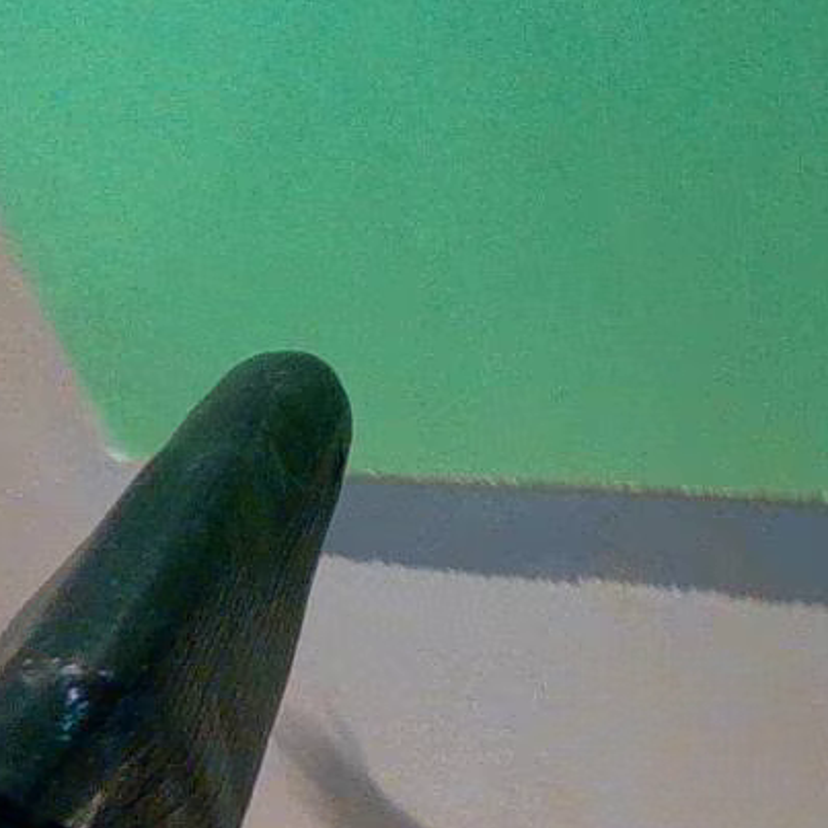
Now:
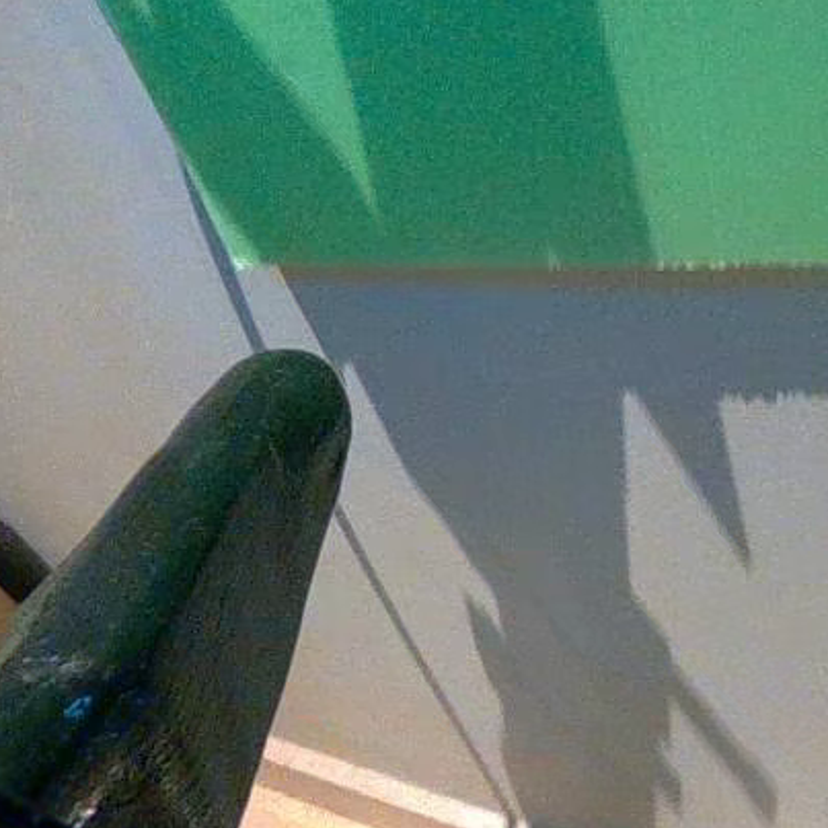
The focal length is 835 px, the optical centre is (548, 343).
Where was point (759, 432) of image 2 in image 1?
[520, 601]
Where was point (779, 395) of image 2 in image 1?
[531, 573]
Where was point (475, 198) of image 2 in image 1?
hidden
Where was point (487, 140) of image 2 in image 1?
hidden
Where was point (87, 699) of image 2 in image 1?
on the gripper
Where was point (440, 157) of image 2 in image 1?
hidden
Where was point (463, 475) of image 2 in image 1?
hidden
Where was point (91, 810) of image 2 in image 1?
on the gripper
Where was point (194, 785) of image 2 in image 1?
on the gripper
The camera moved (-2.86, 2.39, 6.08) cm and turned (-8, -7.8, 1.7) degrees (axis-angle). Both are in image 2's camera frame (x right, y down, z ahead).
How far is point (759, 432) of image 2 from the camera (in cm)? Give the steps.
In image 1: (520, 601)
Lens distortion: small
With the camera's turn undone = (520, 601) rotated by (8, 7.8, -1.7) degrees = (639, 478)
Disparity in x = 639 − 759 = -120 px
Pixels from centre = 639 − 548 = 91 px
Depth = (focal length × move right − pixels from centre × move ahead) ÷ disparity = (835 × (-2.86) − 91 × 6.08) ÷ (-120) = (-2388.1 − 553.28) ÷ (-120) = -2941.38 ÷ (-120) = 24.5 cm
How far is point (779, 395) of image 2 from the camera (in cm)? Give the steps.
In image 1: (531, 573)
Lens distortion: small
With the camera's turn undone = (531, 573) rotated by (8, 7.8, -1.7) degrees = (649, 451)
Disparity in x = 649 − 779 = -130 px
Pixels from centre = 649 − 548 = 101 px
Depth = (focal length × move right − pixels from centre × move ahead) ÷ disparity = (835 × (-2.86) − 101 × 6.08) ÷ (-130) = (-2388.1 − 614.08) ÷ (-130) = -3002.18 ÷ (-130) = 23.1 cm
